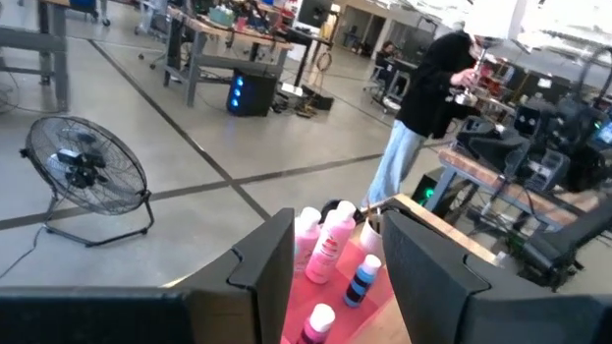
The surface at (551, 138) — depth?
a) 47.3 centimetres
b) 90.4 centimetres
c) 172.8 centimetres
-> a
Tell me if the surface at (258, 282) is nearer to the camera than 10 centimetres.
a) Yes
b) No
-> a
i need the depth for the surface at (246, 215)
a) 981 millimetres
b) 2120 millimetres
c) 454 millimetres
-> b
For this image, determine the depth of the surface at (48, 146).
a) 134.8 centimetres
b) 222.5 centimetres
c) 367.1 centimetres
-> a
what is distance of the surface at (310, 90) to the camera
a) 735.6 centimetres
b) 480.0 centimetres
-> b
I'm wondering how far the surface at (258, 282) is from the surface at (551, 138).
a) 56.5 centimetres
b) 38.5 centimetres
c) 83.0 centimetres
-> a
